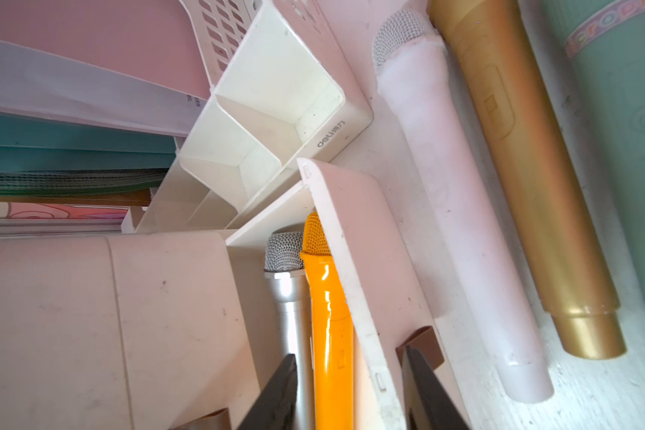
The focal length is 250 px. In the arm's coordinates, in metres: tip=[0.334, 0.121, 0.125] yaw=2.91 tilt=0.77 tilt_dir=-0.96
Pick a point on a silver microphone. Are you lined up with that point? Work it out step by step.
Silver microphone: at (284, 275)
Going straight down, the gripper lands at: (443, 299)
Offset right in the image ≈ -0.121 m
Offset up in the image ≈ 0.011 m
Image right, in the arm's axes = (cos(yaw), sin(yaw)) = (cos(2.91), sin(2.91)) = (-0.973, 0.230)
Image up, in the arm's axes = (-sin(yaw), cos(yaw)) = (-0.230, -0.973)
Move = offset right × image right + offset up × image up = -0.121 × (-0.973, 0.230) + 0.011 × (-0.230, -0.973) = (0.115, -0.039) m
New position = tip + move = (0.334, 0.121) + (0.115, -0.039) = (0.449, 0.082) m
Length of the move = √(0.115² + (-0.039)²) = 0.121 m
Lined up (within 0.02 m)? 0.121 ≥ 0.02, so no
